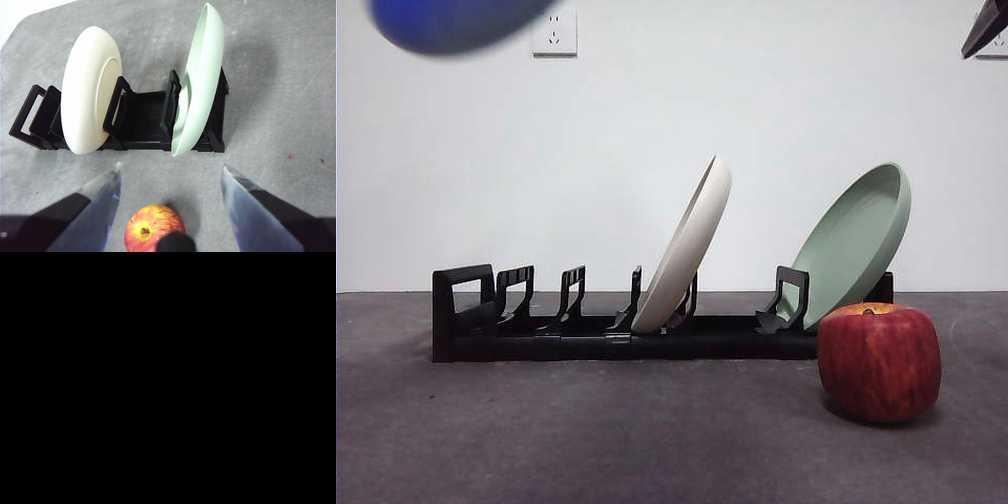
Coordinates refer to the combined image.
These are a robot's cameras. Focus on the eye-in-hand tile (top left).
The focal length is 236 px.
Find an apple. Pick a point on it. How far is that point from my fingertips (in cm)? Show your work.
Where the fingertips would meet: at (172, 171), depth ≈ 13.4 cm
Apple: at (153, 231), depth ≈ 27.8 cm
Ahead = object depth - fingertip depth = 27.8 - 13.4 = 14.4 cm
Right of the fingertips ≈ -2.2 cm
Down from the fingertips ≈ 9.8 cm
Total distance = sqrt(ahead^2 + right^2 + down^2) = sqrt(14.4^2 + (-2.2)^2 + 9.8^2) = 17.6 cm
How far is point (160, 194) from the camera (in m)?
0.37
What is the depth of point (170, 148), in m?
0.39
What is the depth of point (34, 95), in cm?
50.2
